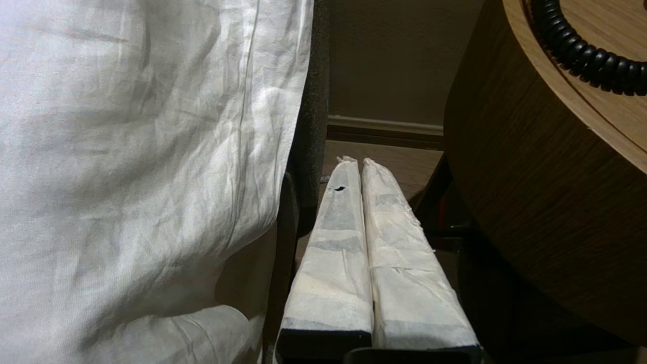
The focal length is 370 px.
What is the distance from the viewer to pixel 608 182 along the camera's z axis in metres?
0.20

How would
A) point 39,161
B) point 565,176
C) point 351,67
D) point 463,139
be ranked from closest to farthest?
point 39,161
point 565,176
point 463,139
point 351,67

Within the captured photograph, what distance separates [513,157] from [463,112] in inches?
3.01

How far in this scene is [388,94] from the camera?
31.40 inches

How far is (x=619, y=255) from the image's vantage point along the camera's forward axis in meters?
0.23

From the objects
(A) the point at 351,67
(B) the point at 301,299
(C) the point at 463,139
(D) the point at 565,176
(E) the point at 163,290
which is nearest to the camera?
(B) the point at 301,299

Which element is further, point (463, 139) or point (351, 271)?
point (463, 139)

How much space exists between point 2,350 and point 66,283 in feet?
0.09

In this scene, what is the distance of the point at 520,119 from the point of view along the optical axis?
24.3 centimetres

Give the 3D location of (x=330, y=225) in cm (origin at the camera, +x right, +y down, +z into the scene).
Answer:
(0.2, 1.1, 9.8)

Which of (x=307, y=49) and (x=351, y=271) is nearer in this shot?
(x=351, y=271)

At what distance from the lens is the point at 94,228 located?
0.465ft

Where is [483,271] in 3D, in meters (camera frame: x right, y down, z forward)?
(0.325, 0.181, 0.745)

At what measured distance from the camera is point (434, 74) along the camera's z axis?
2.415 ft

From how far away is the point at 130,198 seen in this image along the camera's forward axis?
6.12 inches

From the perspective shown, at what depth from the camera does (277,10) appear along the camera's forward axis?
22.3cm

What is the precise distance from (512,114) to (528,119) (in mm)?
16

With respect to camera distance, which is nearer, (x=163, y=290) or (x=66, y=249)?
(x=66, y=249)

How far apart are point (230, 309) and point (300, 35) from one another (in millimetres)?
176

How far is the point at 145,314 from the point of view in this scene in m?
0.16

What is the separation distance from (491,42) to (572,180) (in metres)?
0.11

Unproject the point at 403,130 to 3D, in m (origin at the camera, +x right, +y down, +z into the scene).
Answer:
(0.183, -0.118, 0.854)

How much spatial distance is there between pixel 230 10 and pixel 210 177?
0.335ft
